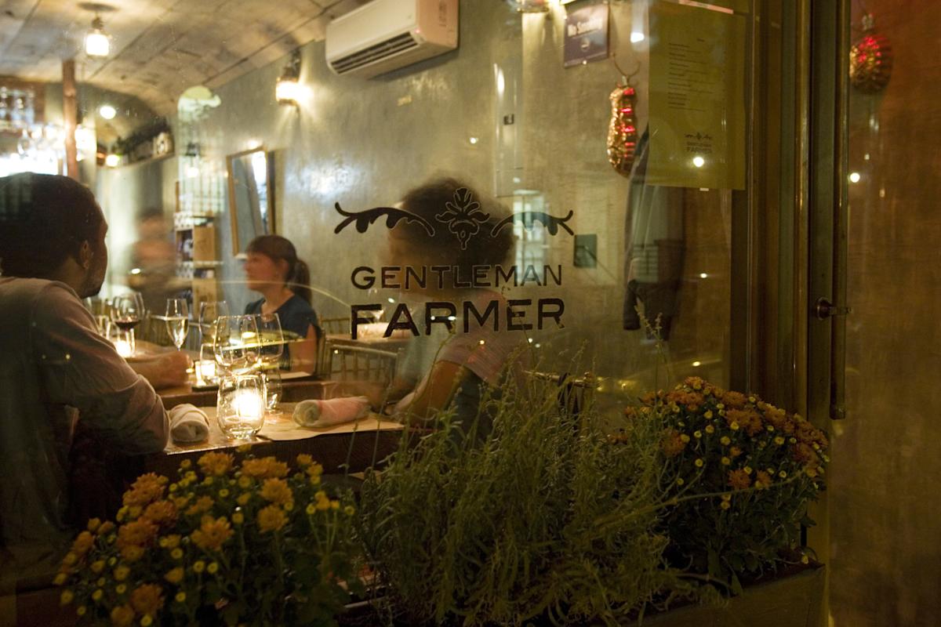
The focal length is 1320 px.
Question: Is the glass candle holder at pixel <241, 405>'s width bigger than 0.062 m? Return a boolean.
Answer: true

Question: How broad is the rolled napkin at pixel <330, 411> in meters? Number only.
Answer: 0.05

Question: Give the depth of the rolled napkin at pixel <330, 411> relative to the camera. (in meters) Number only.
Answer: 2.75

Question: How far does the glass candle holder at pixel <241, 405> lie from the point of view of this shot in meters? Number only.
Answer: 2.71

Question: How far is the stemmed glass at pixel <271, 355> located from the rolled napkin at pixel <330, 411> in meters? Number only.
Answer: 0.17

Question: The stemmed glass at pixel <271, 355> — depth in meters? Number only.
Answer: 2.72

